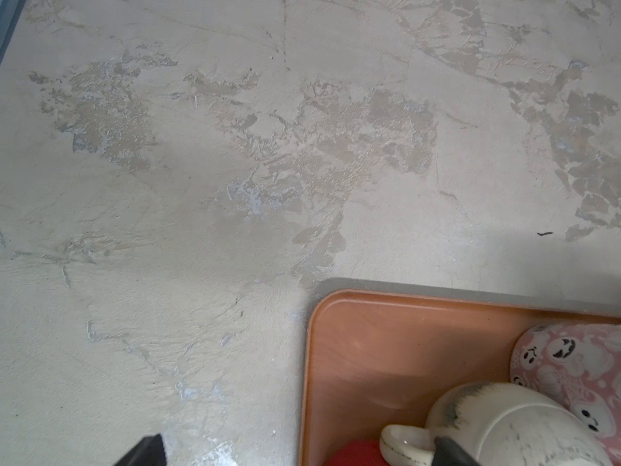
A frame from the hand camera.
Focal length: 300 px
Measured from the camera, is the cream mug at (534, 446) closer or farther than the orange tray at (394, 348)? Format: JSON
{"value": "closer"}
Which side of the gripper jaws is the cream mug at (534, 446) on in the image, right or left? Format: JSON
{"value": "right"}
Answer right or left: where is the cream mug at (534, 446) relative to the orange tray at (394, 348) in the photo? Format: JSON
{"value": "right"}
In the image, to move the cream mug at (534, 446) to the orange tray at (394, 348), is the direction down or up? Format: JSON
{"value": "up"}
